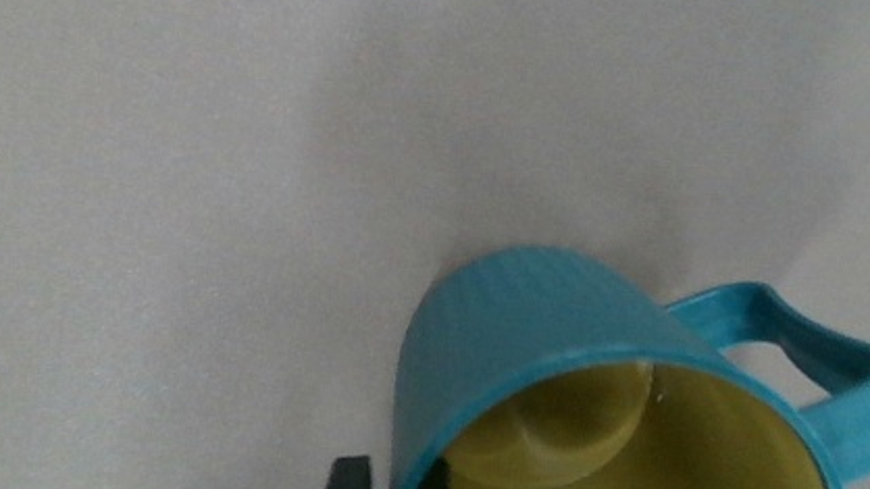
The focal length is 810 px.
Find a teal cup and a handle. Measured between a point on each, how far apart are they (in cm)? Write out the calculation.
Teal cup: at (592, 429), depth ≈ 22.9 cm
Handle: at (860, 423), depth ≈ 14.9 cm
Offset across the image ≈ 4.2 cm
Depth offset = 22.9 - 14.9 = 8.0 cm
Straight-line distance = √(offset across the image² + depth offset²) = √(4.2² + 8.0²) = 9.0 cm
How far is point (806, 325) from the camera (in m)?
0.185
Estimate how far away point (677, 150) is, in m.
0.224
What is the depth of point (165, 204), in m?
0.219
